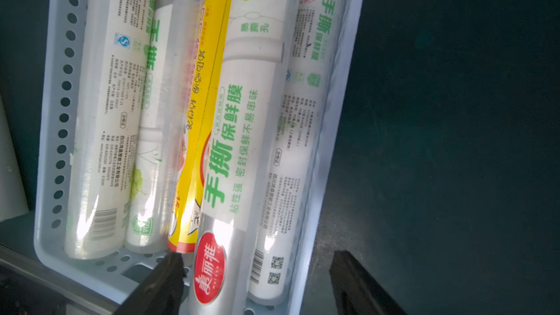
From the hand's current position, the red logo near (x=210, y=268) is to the left.
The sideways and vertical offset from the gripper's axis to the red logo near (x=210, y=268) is 3.3 centimeters left and 6.1 centimeters down.
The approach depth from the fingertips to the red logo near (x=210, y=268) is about 4.4 centimeters.
